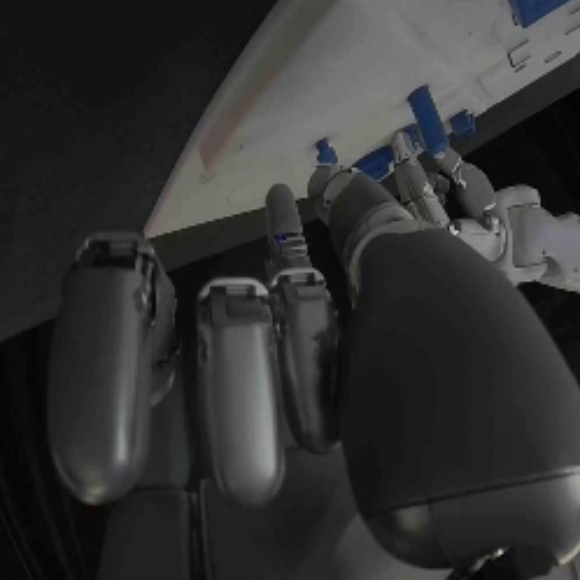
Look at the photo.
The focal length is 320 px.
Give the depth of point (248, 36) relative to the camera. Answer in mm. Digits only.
106
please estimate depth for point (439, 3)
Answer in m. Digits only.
0.113
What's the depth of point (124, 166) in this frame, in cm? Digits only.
14.8
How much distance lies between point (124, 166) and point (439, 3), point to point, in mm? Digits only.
170
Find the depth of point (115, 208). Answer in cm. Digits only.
18.0
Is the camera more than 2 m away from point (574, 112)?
no
